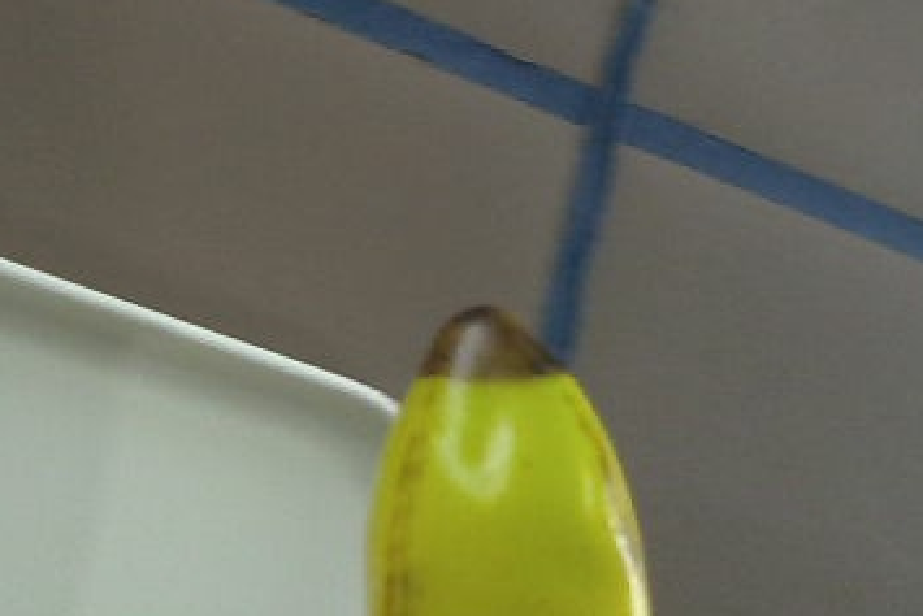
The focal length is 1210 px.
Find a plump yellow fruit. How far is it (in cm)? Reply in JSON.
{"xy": [508, 612], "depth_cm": 12.8}
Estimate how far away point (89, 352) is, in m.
0.240
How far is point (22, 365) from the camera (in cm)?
23.6
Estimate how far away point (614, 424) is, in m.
0.285
